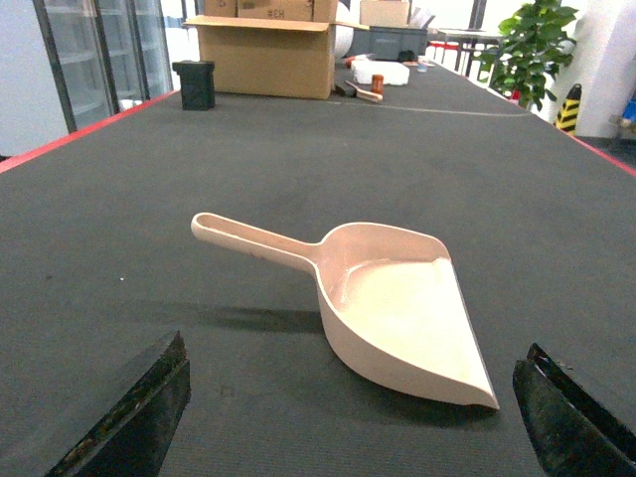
The estimated depth of point 200,153 from the camera is 890 mm.
Point 435,376 appears at a camera distance of 315 mm.
Between point 193,264 and point 223,348, the distance is 156 mm.
By my estimate, point 193,264 is 496 mm from the camera.
Point 181,114 and point 435,376 sit about 1147 mm from each other.
The actual distance between point 200,153 and point 141,346 is close to 611 mm.
From where the picture was taken, point 181,114 is about 1202 mm away.
